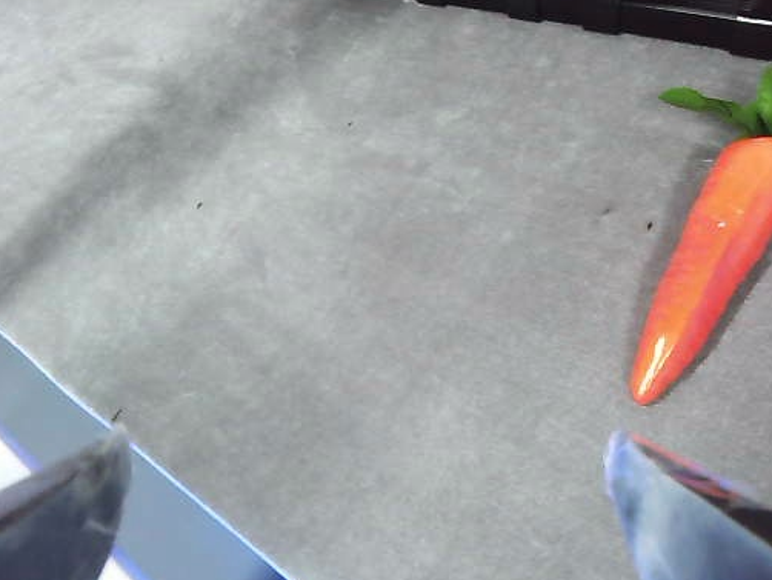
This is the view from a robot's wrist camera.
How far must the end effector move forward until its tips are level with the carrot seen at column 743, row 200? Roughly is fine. 20 cm.
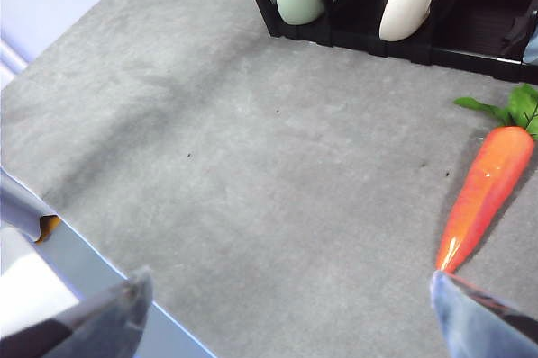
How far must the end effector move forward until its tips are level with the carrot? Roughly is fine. 20 cm.
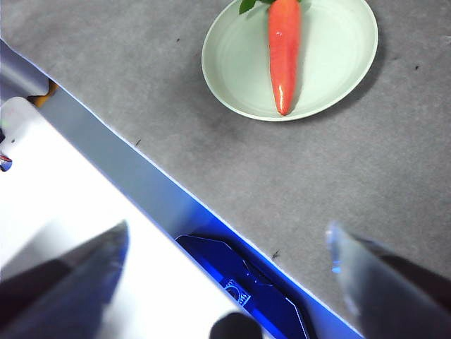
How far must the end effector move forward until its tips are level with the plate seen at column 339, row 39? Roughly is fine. 28 cm.
